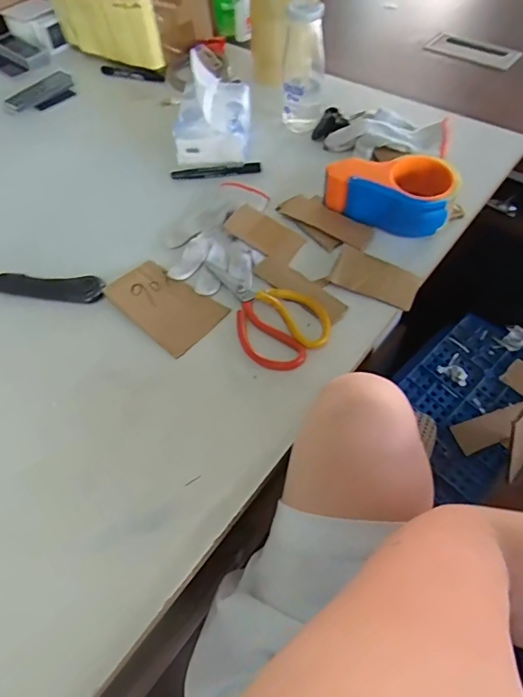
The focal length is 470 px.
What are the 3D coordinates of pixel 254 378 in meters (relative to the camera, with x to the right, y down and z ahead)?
(-0.007, 0.031, 0.488)

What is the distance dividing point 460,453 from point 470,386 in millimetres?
147

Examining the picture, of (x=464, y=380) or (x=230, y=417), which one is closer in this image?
(x=230, y=417)

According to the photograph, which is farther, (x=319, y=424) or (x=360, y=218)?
(x=360, y=218)

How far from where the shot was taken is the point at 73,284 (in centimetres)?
56.1

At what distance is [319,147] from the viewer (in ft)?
2.342

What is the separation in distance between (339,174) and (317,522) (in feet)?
1.321

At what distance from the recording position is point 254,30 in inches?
30.30

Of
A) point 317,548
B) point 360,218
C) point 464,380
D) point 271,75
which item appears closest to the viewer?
point 317,548

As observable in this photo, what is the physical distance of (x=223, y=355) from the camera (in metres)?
0.499

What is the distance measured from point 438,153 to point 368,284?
0.256 meters

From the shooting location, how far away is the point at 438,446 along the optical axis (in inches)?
33.28

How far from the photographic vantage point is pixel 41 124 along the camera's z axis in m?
0.792

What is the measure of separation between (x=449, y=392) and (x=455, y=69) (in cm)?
58.2

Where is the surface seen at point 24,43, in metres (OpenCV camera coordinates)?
(-0.473, -0.609, 0.936)

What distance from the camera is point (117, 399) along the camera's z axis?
470mm

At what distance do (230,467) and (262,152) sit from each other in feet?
1.696

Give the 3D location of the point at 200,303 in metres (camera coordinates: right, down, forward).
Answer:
(-0.071, -0.052, 0.544)

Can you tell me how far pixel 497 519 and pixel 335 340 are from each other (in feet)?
0.793

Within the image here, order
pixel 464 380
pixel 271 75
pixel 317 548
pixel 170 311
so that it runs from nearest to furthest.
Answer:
pixel 317 548 → pixel 170 311 → pixel 271 75 → pixel 464 380

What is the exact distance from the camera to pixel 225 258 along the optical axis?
572 mm

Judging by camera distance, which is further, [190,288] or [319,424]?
[190,288]

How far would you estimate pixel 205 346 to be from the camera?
0.507 m
